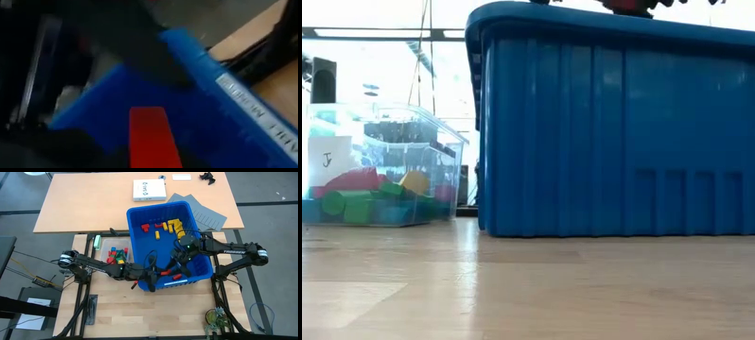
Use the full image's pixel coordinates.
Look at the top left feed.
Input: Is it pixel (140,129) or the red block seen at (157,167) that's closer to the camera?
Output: the red block seen at (157,167)
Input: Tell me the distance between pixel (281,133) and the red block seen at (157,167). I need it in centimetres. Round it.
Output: 11 cm
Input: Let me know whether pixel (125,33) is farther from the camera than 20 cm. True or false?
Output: false
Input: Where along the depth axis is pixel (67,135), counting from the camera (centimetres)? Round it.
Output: 16 cm
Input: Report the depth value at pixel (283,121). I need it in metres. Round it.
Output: 0.17 m
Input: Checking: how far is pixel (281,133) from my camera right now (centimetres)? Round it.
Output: 16 cm
